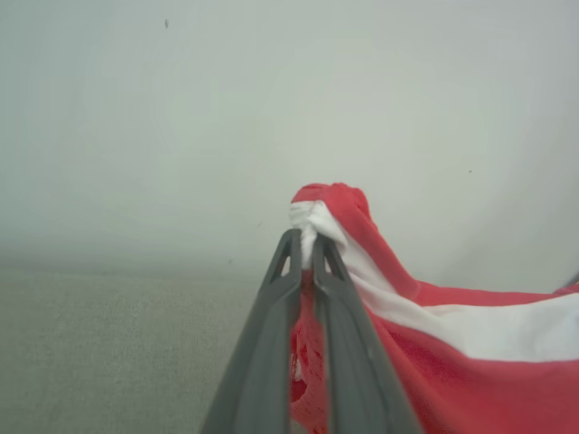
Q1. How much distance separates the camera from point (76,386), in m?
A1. About 0.208 m from the camera.

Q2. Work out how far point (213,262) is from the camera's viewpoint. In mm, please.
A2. Estimated at 543 mm.

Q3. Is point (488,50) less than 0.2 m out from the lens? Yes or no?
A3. no

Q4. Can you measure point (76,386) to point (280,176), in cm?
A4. I get 35.3 cm.

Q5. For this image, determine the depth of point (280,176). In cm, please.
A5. Maybe 47.5 cm.

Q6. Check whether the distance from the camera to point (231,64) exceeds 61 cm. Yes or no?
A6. no

